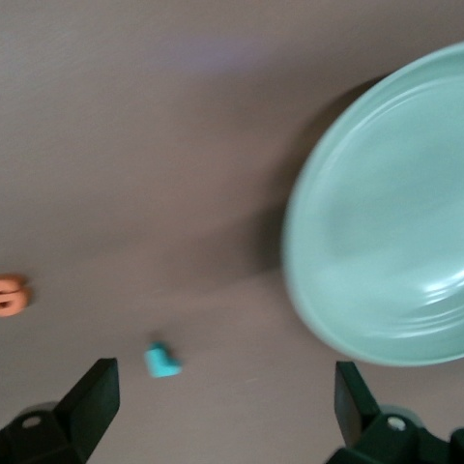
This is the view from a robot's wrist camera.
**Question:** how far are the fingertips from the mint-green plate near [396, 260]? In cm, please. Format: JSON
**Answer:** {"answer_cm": 13.5}

